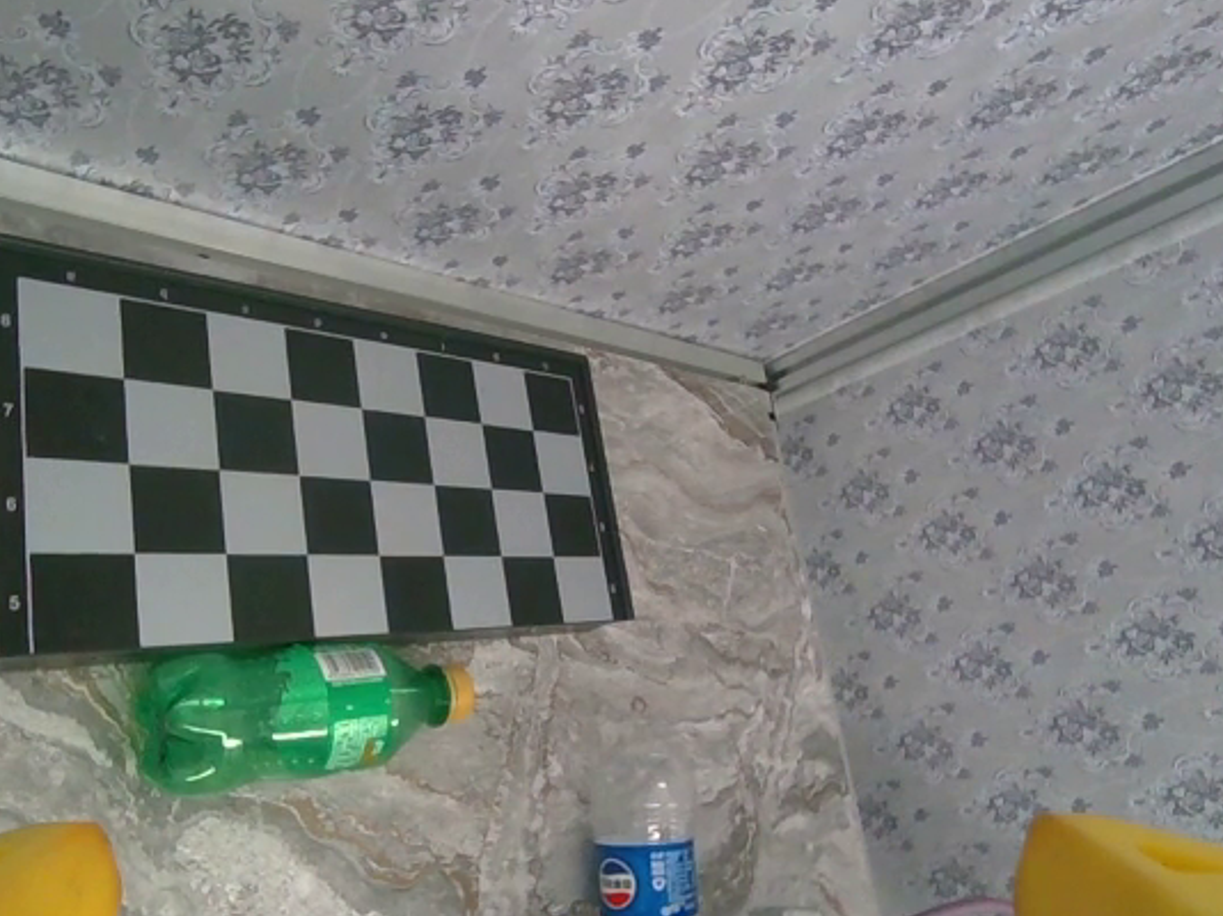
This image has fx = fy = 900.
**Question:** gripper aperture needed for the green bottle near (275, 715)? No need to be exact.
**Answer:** 56 millimetres

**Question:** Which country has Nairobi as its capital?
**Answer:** Nairobi is the capital of Kenya.

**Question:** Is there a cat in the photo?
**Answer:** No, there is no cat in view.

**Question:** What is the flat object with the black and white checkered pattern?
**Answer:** It looks like a chessboard.

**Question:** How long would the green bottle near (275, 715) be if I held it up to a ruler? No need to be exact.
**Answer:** 163 millimetres

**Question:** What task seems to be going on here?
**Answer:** The gripper may be about to pick up one of the items on the floor, but it isn't holding anything that can be seen yet.

